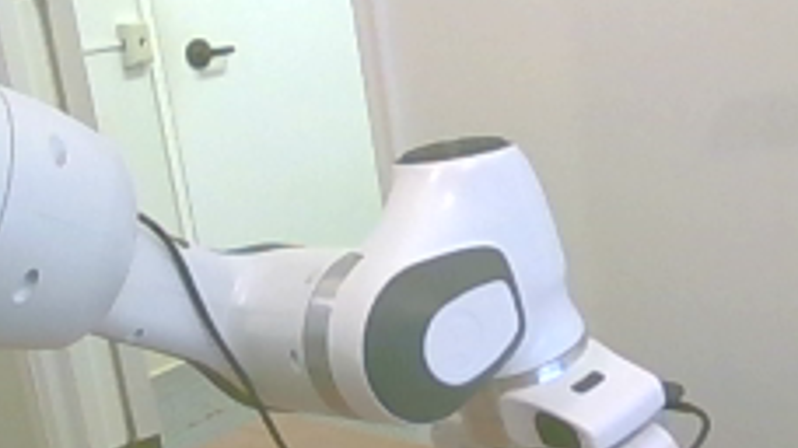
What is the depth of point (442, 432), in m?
0.893
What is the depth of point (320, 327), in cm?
71.6
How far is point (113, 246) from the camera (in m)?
0.568
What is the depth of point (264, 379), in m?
0.759
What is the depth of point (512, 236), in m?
0.759
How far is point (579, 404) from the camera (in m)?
0.768
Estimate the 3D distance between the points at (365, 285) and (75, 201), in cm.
19.0
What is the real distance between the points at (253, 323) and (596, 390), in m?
0.195
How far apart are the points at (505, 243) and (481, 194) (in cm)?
3.1
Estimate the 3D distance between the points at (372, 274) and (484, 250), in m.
0.065
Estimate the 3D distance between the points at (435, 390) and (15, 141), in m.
0.255
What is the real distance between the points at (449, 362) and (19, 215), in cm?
25.0
